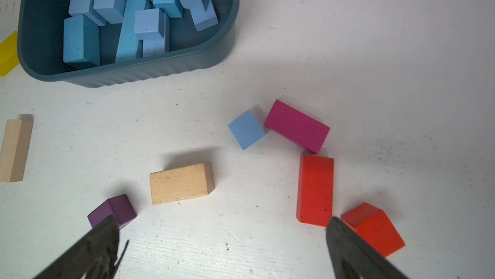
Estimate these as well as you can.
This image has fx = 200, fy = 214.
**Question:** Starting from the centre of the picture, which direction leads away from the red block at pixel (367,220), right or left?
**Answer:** left

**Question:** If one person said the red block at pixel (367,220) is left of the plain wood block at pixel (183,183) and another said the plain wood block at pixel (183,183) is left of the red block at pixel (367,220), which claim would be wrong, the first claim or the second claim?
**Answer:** the first claim

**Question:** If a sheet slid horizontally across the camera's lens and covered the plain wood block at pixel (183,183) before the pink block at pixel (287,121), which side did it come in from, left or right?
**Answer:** left

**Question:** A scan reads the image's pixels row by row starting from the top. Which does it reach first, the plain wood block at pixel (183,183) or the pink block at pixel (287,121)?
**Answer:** the pink block

